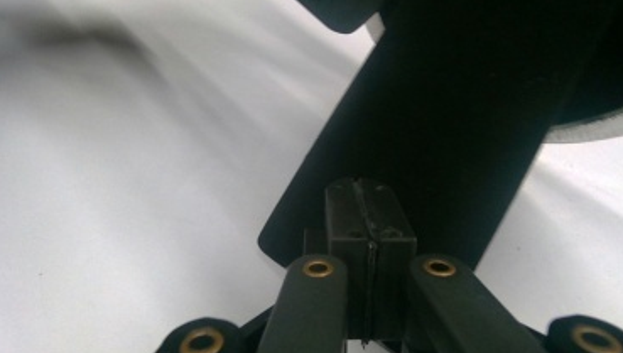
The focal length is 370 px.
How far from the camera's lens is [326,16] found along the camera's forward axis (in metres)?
0.139

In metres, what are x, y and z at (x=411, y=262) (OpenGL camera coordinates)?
(0.019, -0.016, -0.067)

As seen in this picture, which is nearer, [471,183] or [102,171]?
[471,183]

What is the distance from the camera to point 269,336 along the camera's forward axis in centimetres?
5.2

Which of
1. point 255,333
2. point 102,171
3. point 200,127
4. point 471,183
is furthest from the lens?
point 200,127

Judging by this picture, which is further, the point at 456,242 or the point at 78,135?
the point at 78,135

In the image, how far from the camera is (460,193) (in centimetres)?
8.4

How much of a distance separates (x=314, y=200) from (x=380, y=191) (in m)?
0.019

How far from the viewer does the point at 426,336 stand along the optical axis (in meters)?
0.064

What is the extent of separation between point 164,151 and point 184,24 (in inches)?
3.92

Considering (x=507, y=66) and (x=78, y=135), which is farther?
(x=78, y=135)

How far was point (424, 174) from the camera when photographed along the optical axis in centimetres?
8.6

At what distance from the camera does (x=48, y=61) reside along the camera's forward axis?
18.7 centimetres

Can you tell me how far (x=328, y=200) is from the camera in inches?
3.40

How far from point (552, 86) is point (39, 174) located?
0.179 meters

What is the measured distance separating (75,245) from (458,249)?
4.90 inches

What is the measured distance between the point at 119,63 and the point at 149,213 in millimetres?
97

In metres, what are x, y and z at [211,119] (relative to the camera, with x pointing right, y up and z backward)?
(-0.046, 0.027, -0.173)

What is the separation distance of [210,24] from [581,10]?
18.8cm

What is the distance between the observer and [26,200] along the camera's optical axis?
0.453 ft

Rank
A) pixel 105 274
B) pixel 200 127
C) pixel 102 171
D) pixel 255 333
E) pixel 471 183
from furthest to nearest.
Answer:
pixel 200 127, pixel 102 171, pixel 105 274, pixel 471 183, pixel 255 333

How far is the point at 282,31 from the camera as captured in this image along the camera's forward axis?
22.6 cm

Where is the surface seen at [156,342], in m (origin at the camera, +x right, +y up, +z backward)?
(-0.047, -0.050, -0.112)
